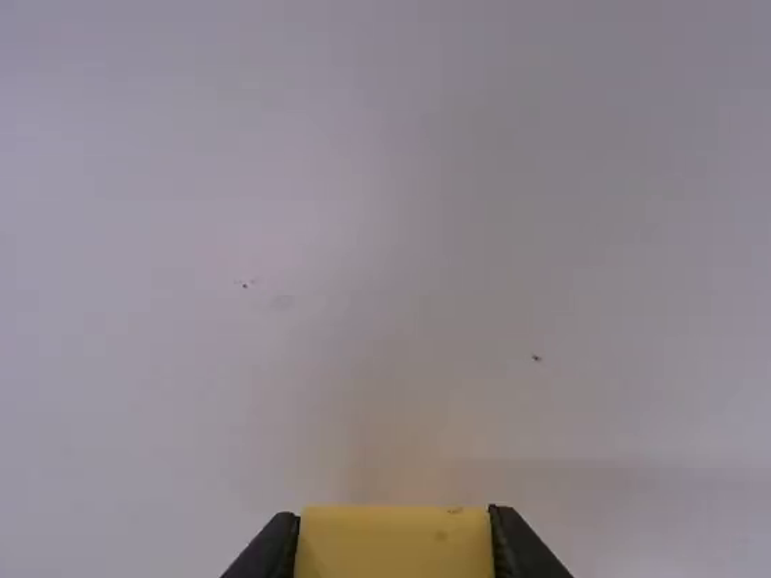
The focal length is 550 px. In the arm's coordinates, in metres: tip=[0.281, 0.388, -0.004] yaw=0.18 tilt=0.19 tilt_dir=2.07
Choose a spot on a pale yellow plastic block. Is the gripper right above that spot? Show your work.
Pale yellow plastic block: at (393, 573)
Spot straight below the gripper: (400, 541)
Gap right in the image ≈ -0.001 m
Gap up in the image ≈ 0.002 m
Image right, in the arm's axes = (cos(yaw), sin(yaw)) = (cos(0.18), sin(0.18)) = (0.984, 0.179)
Image up, in the arm's axes = (-sin(yaw), cos(yaw)) = (-0.179, 0.984)
Move = gap right × image right + gap up × image up = -0.001 × (0.984, 0.179) + 0.002 × (-0.179, 0.984) = (-0.001, 0.002) m
New position = tip + move = (0.281, 0.388) + (-0.001, 0.002) = (0.280, 0.390) m
Length of the move = √((-0.001)² + 0.002²) = 0.002 m
Lined up (within 0.02 m)? 0.002 < 0.02, so yes
